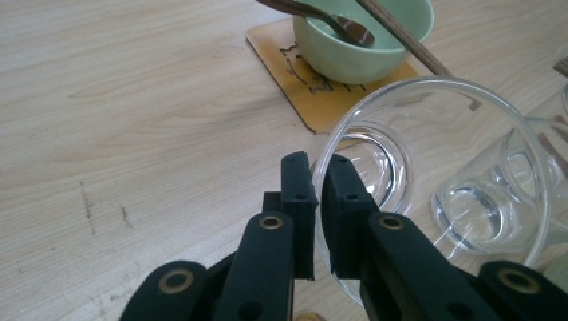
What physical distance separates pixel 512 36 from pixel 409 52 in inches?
9.46

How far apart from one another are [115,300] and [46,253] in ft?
0.182

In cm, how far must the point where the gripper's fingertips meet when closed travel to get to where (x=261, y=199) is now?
11.0

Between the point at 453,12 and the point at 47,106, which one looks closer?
the point at 47,106

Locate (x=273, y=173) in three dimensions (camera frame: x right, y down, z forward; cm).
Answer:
(-0.9, 1.0, 23.0)

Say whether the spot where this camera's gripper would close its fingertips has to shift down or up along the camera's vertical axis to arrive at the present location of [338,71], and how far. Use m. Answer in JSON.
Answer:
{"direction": "up", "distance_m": 0.082}

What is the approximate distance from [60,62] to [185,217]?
0.184 m

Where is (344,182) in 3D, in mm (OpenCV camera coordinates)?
(19, 7, 90)

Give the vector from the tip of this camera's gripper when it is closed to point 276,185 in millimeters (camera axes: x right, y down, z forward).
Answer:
(-16, 12, 112)

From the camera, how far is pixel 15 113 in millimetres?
224

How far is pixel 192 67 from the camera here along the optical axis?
0.268m

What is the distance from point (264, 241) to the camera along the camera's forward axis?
6.7 centimetres

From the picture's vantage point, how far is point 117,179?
0.692ft

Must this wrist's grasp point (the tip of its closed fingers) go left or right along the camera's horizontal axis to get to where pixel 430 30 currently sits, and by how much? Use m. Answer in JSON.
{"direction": "right", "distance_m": 0.106}

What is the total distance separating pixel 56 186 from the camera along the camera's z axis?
8.00 inches

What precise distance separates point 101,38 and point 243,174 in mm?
193

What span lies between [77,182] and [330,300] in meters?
0.196

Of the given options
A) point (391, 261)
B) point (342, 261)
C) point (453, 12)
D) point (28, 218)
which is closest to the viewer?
point (391, 261)

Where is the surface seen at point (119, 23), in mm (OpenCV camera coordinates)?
(-161, -134, 281)

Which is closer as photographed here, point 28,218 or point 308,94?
point 28,218

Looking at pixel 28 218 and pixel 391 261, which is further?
pixel 28 218

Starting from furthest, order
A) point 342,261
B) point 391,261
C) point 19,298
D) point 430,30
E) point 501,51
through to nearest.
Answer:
point 501,51 → point 430,30 → point 19,298 → point 342,261 → point 391,261

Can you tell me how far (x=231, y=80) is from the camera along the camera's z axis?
0.875 ft

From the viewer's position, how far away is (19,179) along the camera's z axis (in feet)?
0.662

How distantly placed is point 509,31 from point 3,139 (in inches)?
20.97

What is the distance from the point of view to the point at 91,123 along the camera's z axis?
229 mm

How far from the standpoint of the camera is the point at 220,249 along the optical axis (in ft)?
0.652
